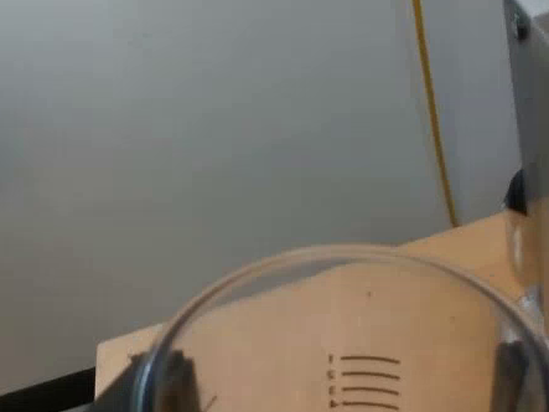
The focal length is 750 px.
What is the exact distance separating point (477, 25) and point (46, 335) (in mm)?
949

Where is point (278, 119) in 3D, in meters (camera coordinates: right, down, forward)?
(0.006, -0.132, 1.157)

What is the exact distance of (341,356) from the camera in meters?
0.12

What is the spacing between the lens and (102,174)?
1.20 metres

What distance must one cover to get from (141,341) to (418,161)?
66.9 centimetres

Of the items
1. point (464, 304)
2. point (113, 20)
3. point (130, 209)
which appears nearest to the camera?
point (464, 304)

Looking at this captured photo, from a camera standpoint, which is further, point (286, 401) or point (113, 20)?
point (113, 20)

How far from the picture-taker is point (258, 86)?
3.661ft

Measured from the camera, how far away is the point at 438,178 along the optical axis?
1.25 m

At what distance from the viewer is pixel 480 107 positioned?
117.8 centimetres

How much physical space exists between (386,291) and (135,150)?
1083 millimetres

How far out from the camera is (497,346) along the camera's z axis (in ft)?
0.35

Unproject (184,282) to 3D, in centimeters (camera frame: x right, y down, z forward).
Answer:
(-16.4, 13.9, 137.3)

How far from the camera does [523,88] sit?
1.200ft

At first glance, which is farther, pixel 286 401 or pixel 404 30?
pixel 404 30

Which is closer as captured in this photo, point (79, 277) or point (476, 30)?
point (476, 30)

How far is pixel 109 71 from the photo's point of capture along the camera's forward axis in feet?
3.56

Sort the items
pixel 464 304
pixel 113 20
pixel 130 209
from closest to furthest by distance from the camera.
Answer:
pixel 464 304
pixel 113 20
pixel 130 209

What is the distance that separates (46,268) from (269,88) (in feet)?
1.68

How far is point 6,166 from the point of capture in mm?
1179

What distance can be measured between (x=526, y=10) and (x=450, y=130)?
2.928ft

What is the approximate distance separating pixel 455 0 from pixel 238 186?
44.0 centimetres

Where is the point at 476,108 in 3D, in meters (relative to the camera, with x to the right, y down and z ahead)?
(0.319, -0.154, 1.179)
